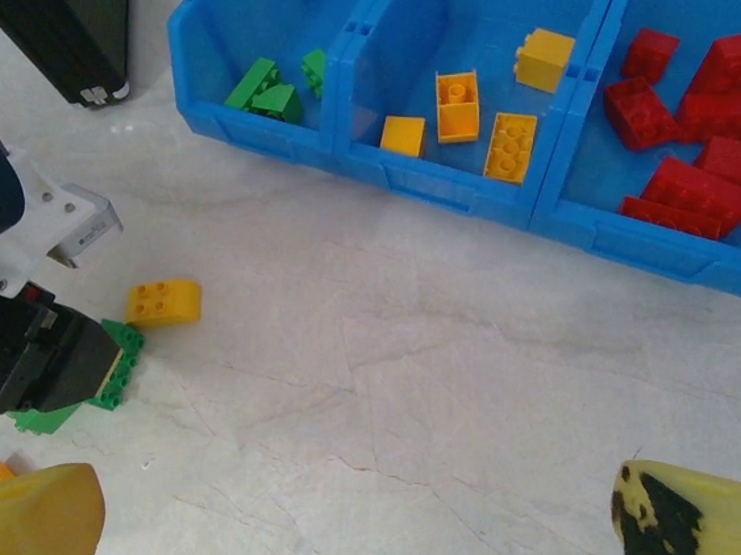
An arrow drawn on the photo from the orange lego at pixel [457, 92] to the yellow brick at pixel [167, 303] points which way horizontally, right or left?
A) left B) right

A

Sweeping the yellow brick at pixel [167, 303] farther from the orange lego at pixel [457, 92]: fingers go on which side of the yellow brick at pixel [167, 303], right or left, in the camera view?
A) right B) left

A

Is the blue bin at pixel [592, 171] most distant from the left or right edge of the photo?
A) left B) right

A

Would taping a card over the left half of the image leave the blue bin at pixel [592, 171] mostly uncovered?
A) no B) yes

B

